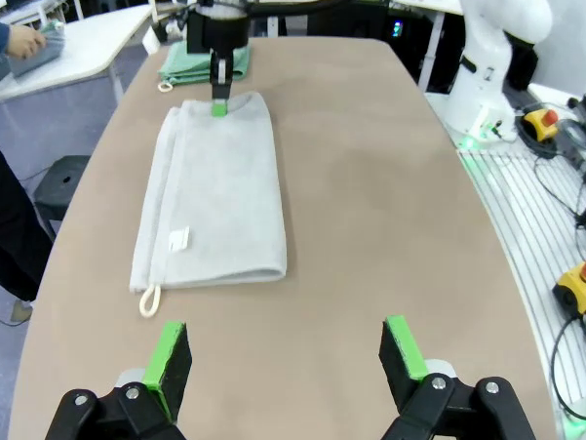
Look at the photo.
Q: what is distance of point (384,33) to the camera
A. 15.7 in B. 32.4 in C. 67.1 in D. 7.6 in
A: C.
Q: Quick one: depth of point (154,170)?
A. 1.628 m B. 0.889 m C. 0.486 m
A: C.
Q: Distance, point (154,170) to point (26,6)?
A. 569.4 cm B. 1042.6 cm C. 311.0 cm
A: C.
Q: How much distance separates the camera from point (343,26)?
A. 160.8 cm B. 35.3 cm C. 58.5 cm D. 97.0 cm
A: A.
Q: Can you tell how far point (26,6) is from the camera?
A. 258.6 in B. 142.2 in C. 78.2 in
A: C.
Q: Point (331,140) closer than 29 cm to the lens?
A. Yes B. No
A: B.
